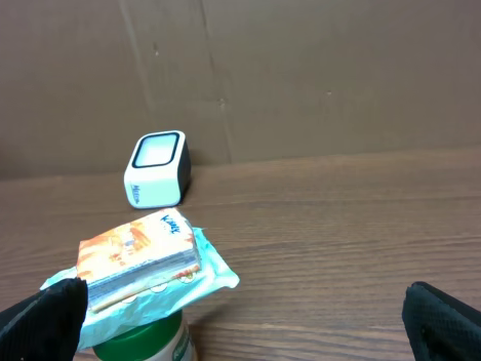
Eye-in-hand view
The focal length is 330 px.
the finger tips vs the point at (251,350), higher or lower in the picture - higher
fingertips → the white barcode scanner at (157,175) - 0.436 m
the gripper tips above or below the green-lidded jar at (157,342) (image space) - above
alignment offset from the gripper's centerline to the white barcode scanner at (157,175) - 0.139 m to the left / 0.141 m down
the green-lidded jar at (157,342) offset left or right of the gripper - 0.060 m to the left
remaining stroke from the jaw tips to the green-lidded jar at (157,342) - 0.082 m
